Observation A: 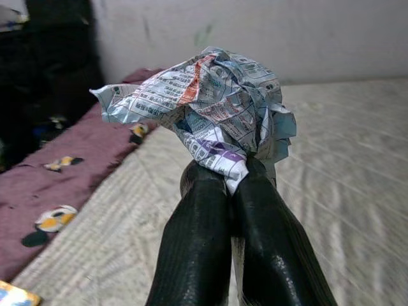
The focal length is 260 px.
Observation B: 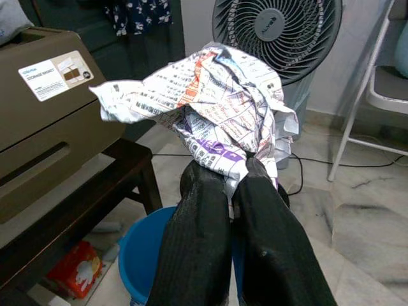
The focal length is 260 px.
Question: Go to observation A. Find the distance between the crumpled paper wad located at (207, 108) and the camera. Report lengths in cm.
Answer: 9.7 cm.

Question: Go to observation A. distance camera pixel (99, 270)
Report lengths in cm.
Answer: Close to 51.4 cm.

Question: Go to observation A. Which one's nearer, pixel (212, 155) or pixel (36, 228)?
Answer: Pixel (212, 155) is in front.

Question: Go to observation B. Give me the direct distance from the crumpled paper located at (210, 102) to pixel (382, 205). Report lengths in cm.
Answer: It comes to 106.1 cm.

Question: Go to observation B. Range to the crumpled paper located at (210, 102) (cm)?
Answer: Maybe 9.6 cm.

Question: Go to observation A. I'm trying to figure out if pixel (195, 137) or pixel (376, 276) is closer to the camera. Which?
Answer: I'd say pixel (195, 137).

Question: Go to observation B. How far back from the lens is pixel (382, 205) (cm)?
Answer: 91.9 cm.

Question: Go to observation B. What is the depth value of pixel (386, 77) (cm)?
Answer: I'd estimate 90.7 cm.

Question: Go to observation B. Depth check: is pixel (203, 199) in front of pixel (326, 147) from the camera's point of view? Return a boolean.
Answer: True

